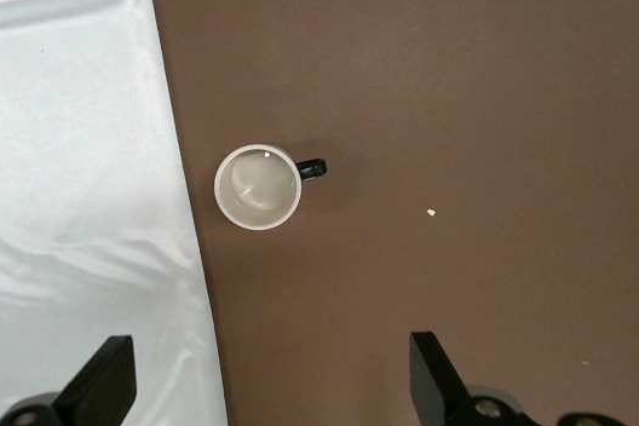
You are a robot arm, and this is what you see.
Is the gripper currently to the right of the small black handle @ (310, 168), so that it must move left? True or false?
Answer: False.
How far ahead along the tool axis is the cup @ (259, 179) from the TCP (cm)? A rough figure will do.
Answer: About 44 cm, forward only.
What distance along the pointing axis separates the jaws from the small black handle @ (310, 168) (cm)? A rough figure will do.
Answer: Around 37 cm to go.
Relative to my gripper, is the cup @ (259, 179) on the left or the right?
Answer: It's left for the cup @ (259, 179).
